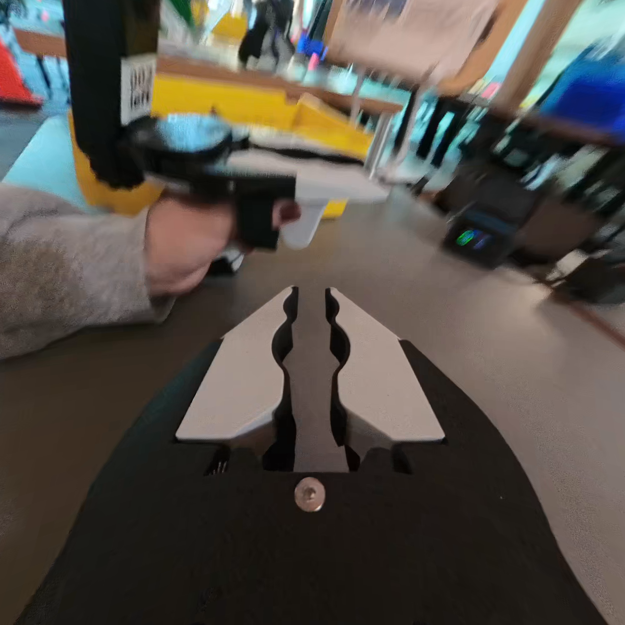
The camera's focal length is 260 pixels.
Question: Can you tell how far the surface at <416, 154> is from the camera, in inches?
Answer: Depth: 79.0 in.

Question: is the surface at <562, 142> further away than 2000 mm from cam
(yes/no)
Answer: no

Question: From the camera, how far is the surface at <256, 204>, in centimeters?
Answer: Somewhere near 15.8 cm.

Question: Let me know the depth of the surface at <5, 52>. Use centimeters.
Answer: I'd estimate 210.1 cm.

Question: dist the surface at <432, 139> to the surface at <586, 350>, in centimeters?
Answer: About 214.4 cm.

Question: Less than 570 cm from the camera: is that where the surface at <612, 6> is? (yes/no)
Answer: yes

